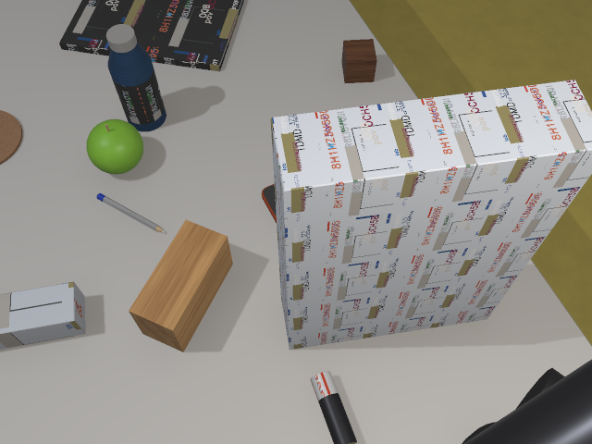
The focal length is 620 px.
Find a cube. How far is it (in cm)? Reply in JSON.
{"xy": [359, 61], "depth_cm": 77.7}
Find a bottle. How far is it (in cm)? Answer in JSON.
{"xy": [135, 80], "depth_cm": 69.3}
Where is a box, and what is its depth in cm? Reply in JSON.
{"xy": [420, 205], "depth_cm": 41.5}
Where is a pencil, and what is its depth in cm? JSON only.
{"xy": [129, 213], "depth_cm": 70.2}
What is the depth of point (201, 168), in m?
0.74
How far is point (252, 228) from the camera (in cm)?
69.9
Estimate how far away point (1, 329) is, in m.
0.60
